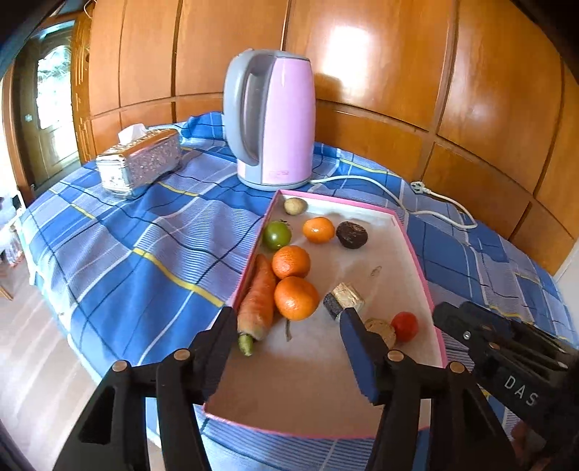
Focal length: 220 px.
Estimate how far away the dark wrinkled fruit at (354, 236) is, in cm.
28.5
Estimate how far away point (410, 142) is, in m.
0.423
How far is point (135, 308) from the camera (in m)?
0.181
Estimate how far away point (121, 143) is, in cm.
31.1
